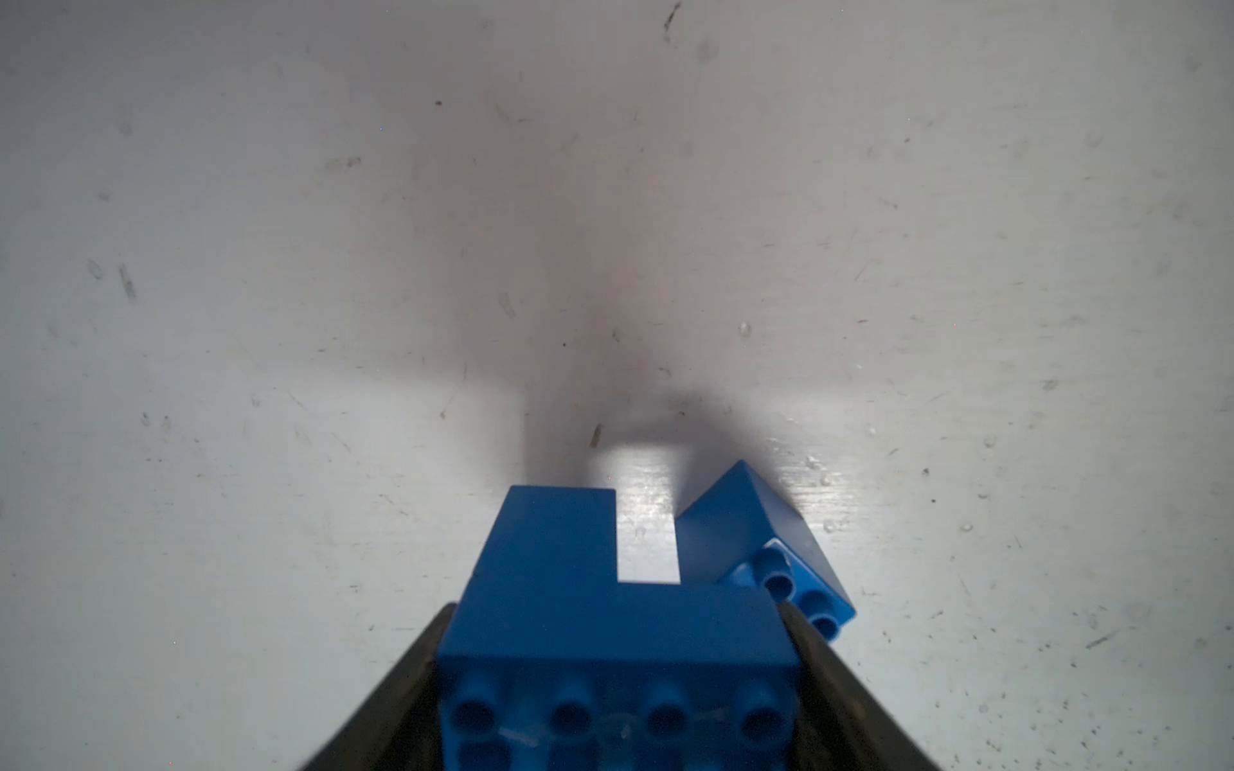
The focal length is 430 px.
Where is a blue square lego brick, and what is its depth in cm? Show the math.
Position in the image: (598, 673)
Endpoints: (448, 629), (783, 629)
Apparent span = 783 - 448 = 335 px
True span ~ 5.7 cm
Depth = focal length * true span / apparent span = 430 * 5.7 / 335 = 7.3 cm
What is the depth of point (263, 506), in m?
0.157
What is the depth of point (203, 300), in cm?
13.8
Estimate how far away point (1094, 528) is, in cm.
13.8
